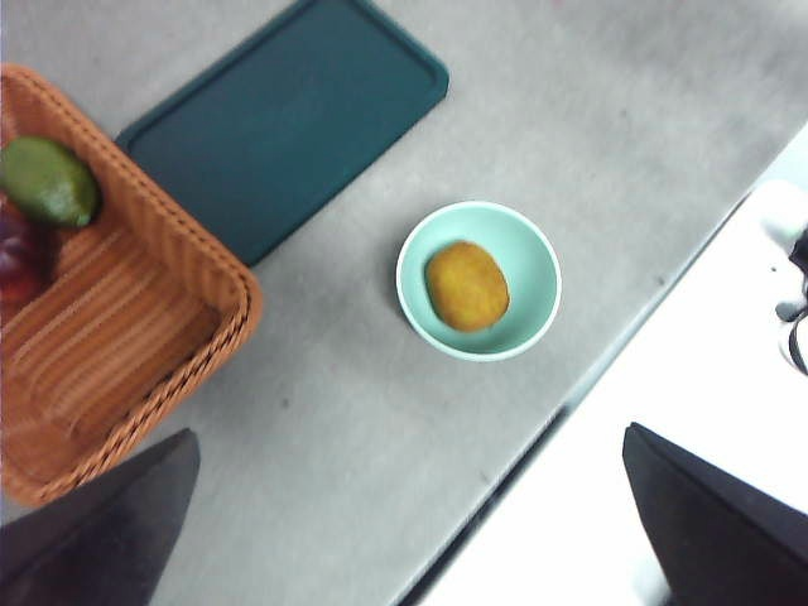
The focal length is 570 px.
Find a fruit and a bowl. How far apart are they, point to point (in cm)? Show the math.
Fruit: pixel (465, 285), depth ≈ 42.2 cm
Bowl: pixel (537, 260), depth ≈ 43.5 cm
Offset across the image ≈ 5.9 cm
Depth offset = 43.5 - 42.2 = 1.3 cm
Distance = √(offset across the image² + depth offset²) = √(5.9² + 1.3²) = 6.0 cm
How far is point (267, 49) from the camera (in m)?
0.52
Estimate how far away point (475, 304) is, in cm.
42.1
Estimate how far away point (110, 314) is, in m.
0.43
